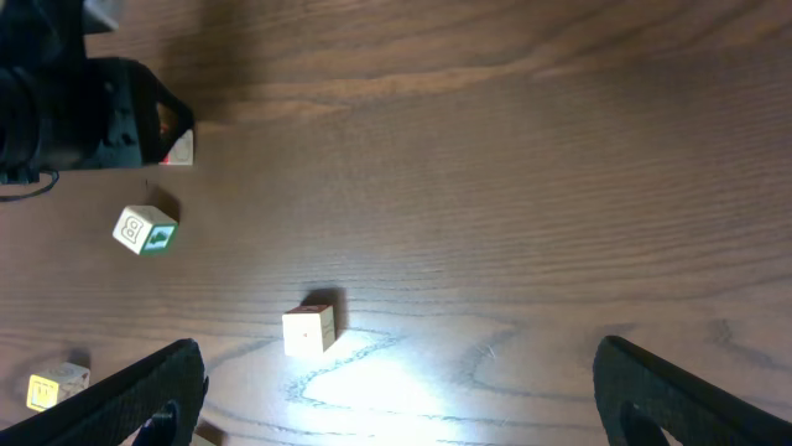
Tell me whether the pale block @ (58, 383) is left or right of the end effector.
Left
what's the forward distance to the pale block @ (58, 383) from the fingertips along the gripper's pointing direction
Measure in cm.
18.0 cm
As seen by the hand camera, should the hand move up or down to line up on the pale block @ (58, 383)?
Down
